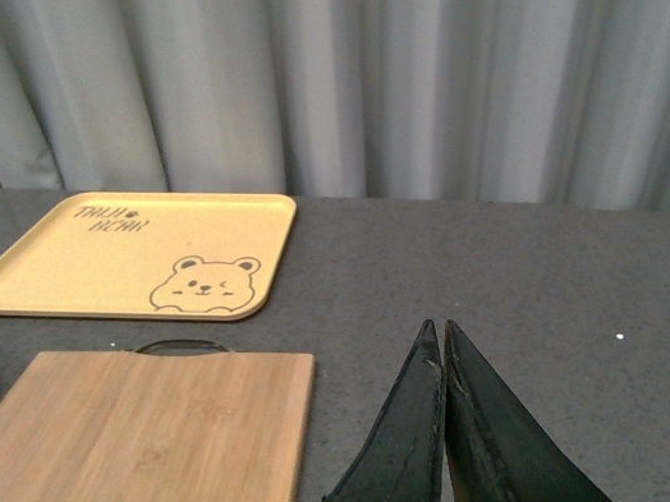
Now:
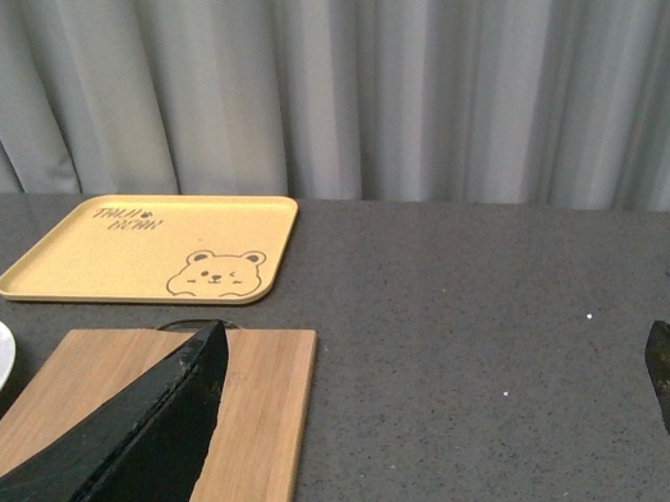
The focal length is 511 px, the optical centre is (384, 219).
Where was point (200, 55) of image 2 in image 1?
[186, 40]
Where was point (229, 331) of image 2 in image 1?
[217, 354]
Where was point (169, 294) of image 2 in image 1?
[152, 308]
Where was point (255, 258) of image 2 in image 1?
[248, 266]
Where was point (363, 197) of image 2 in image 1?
[368, 194]
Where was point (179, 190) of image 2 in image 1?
[168, 187]
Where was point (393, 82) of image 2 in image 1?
[400, 69]
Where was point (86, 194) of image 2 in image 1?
[68, 190]
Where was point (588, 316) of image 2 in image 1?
[619, 336]
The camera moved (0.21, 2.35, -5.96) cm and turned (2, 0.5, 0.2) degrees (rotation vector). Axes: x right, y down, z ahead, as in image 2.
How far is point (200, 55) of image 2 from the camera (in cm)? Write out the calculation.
Same point in image 1: (186, 40)
Lens distortion: small
With the camera's turn undone = (186, 40) rotated by (-2, -0.5, -0.2) degrees = (183, 60)
Parallax in x = 183 − 200 = -17 px
Pixels from centre = 183 − 384 = -201 px
Depth = (focal length × move right − pixels from centre × move ahead) ÷ parallax = (511 × 0.21 − (-201) × (-5.96)) ÷ (-17) = (107.31 − 1197.96) ÷ (-17) = -1090.65 ÷ (-17) = 64.2 cm
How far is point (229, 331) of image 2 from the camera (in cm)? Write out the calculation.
Same point in image 1: (217, 354)
Lens distortion: small
With the camera's turn undone = (217, 354) rotated by (-2, -0.5, -0.2) degrees = (211, 374)
Parallax in y = 374 − 331 = 43 px
Pixels from centre = 374 − 219 = 155 px
Depth = (focal length × move down − pixels from centre × move ahead) ÷ parallax = (511 × 2.35 − 155 × (-5.96)) ÷ 43 = (1200.85 − (-923.8)) ÷ 43 = 2124.65 ÷ 43 = 49.4 cm
